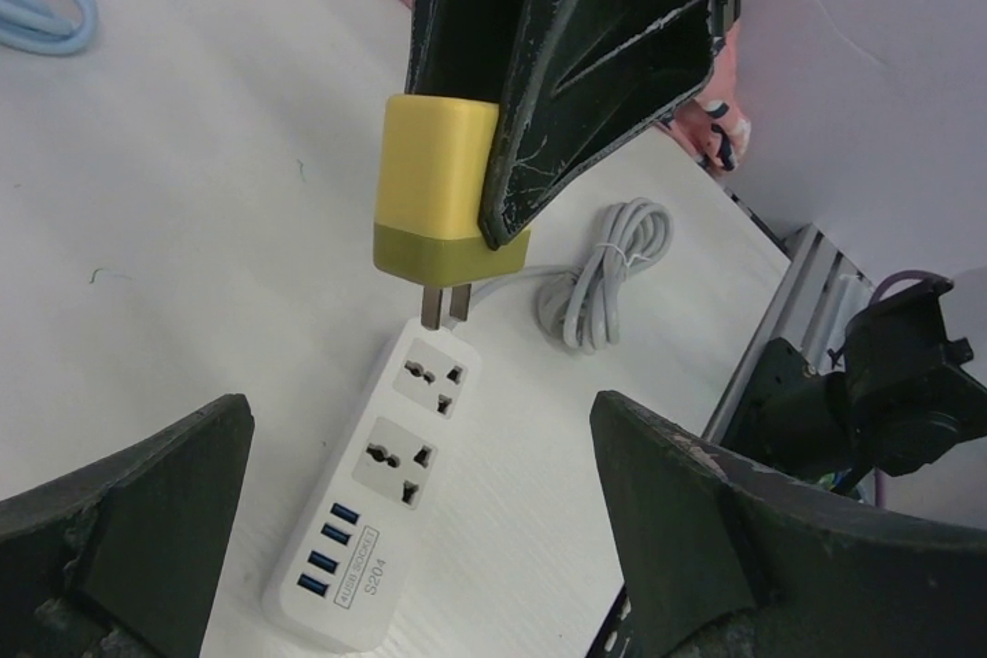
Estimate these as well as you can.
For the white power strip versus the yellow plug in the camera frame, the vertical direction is down.
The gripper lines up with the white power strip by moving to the left.
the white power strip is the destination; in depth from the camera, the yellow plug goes farther
